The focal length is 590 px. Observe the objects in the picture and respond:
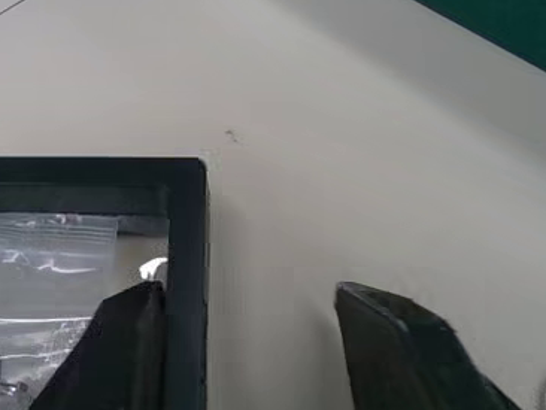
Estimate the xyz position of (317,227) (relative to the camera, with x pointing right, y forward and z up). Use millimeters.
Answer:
(9, 121, -5)

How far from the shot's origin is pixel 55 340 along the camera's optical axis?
0.10 metres

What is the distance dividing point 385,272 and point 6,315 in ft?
0.23

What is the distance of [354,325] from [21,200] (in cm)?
6.2

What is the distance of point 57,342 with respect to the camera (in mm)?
95

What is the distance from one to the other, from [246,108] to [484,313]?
0.222ft

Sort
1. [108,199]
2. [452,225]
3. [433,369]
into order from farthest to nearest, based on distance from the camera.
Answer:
[452,225]
[108,199]
[433,369]

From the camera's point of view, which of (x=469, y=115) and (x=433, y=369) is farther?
(x=469, y=115)

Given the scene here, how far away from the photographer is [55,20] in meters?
0.16

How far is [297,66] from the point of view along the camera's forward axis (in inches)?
5.77

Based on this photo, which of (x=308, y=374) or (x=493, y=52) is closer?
(x=308, y=374)

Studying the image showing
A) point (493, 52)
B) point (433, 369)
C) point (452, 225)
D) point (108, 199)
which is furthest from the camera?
point (493, 52)

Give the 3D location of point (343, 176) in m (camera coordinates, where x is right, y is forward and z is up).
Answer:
(0.015, 0.128, 0.006)

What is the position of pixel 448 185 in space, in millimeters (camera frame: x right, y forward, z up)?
(36, 127, 4)

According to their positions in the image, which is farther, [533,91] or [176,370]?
[533,91]

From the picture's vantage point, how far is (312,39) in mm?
151

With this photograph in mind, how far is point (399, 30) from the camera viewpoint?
152mm

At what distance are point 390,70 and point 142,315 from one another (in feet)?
0.30

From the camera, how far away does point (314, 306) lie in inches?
4.38

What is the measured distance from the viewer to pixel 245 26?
15.5 cm

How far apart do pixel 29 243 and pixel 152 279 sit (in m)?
0.02

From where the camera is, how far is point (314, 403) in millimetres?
101
